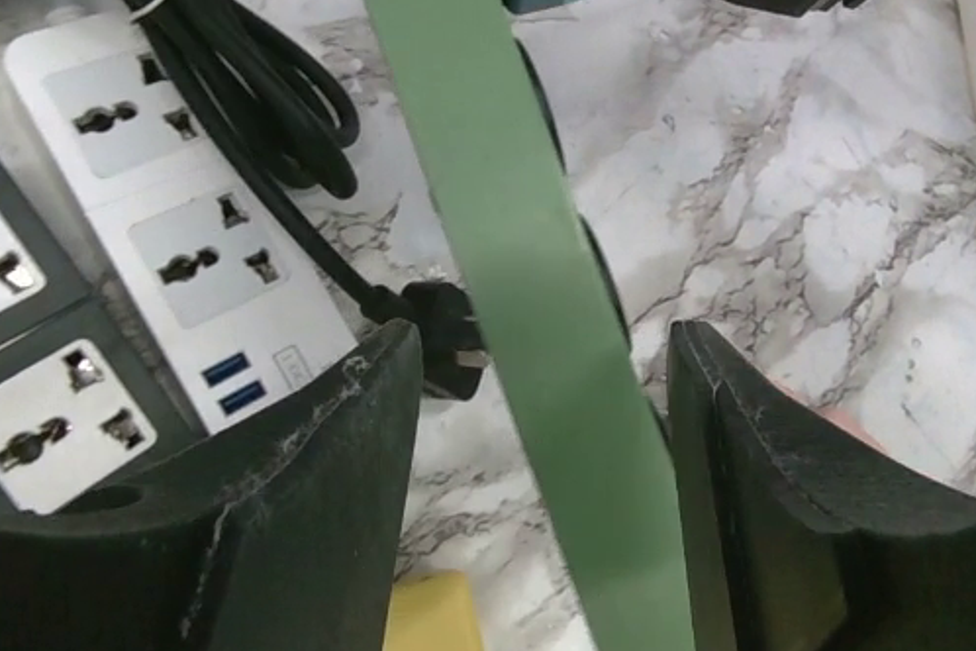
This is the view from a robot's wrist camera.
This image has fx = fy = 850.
Q: From the camera's view, which way should the gripper move to get away from the white power strip at [220, 281]: left or right?
A: right
Q: If the image were rotated 180 degrees in its own plane, which side of the green strip at [602, 467] would the white power strip at [220, 281] be on, right or left?
A: right
